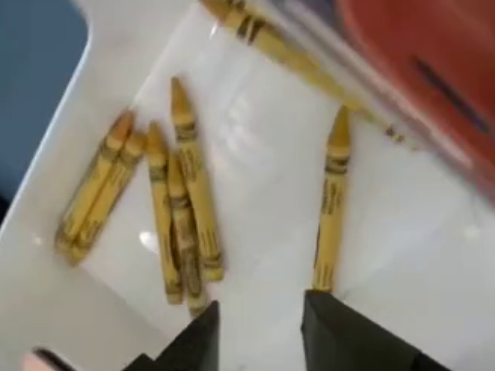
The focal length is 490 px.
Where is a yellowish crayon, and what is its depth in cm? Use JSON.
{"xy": [119, 174], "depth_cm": 21.6}
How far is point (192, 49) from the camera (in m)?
0.182
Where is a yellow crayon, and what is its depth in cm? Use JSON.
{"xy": [184, 119], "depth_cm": 19.3}
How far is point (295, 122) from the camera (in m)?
0.183
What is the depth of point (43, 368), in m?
0.238
